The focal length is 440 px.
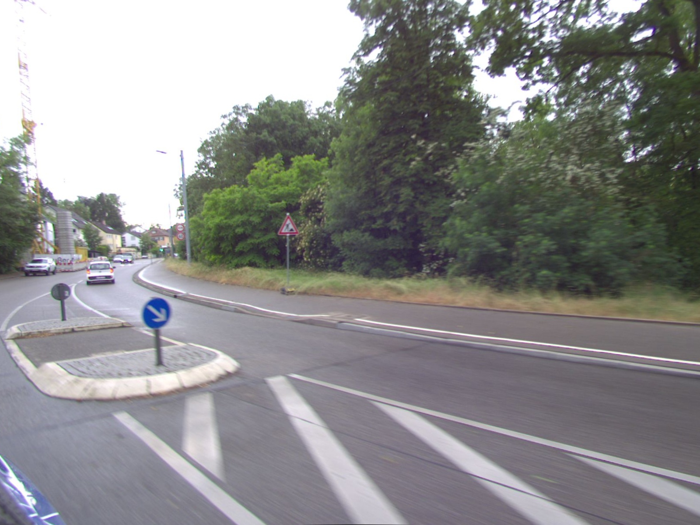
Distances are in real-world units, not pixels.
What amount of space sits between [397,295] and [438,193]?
260 inches

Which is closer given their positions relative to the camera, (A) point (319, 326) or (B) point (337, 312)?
(A) point (319, 326)

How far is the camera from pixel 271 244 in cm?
2507

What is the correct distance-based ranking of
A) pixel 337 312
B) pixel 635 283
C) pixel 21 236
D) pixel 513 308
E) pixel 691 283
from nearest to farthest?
1. pixel 513 308
2. pixel 337 312
3. pixel 635 283
4. pixel 691 283
5. pixel 21 236

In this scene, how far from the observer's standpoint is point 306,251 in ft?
88.0

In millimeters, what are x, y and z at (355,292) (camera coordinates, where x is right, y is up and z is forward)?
(195, -981, 14880)

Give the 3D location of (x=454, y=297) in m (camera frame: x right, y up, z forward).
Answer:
(2.97, -0.96, 12.28)

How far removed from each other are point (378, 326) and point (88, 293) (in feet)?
66.3

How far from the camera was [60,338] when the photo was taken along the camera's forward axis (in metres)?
9.26

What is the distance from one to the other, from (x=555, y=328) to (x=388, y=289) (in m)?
6.17

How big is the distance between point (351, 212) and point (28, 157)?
49278 mm

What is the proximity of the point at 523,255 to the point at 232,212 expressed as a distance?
59.6ft

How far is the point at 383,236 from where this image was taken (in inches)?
817

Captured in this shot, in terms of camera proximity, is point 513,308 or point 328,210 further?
point 328,210

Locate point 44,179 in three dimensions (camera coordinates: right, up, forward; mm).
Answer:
(-35591, 9464, 51769)

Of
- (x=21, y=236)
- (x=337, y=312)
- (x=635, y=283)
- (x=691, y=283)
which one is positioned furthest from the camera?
(x=21, y=236)

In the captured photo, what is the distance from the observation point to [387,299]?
44.8ft

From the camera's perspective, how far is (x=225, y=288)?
21.4m

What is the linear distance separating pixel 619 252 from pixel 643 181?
8.77 m

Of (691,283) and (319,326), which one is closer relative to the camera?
(319,326)

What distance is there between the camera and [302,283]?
18.5 m

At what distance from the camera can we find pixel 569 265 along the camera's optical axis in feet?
39.8

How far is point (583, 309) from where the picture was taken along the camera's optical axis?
32.5ft
